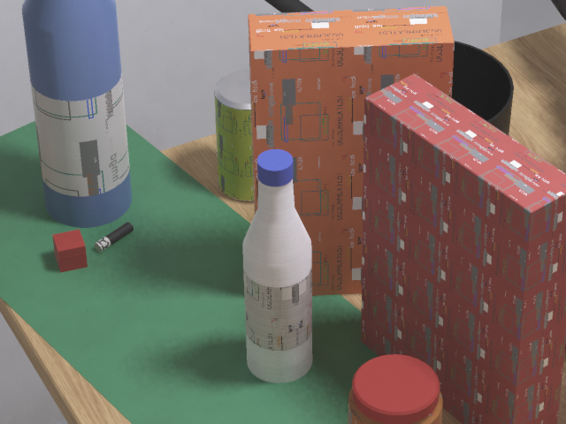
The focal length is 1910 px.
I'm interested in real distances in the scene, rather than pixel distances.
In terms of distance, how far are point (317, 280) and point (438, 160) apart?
0.978 ft

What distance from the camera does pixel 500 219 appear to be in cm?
150.2

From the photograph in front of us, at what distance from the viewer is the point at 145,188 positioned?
194.5 centimetres

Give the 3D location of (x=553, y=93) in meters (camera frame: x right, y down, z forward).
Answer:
(0.293, -0.129, 2.065)

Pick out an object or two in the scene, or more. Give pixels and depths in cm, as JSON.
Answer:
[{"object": "bottle", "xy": [278, 277], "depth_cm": 164.1}, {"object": "cube", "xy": [70, 251], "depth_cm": 183.2}]

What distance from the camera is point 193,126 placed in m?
2.432

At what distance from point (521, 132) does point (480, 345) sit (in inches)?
18.20

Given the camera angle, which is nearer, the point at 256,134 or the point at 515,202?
the point at 515,202

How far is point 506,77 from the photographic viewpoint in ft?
6.338

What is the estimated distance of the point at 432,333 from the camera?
1.654 metres

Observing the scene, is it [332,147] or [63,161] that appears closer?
[332,147]

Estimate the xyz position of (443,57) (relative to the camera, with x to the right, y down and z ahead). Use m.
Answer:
(0.139, -0.133, 1.647)

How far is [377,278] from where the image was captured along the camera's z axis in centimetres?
169.1

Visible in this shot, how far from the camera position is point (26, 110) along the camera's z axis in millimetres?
2294

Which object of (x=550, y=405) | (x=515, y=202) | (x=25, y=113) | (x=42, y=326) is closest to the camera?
(x=515, y=202)

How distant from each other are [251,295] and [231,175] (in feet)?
0.866

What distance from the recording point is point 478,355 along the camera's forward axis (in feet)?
5.280

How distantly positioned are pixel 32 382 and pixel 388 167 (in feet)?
3.536
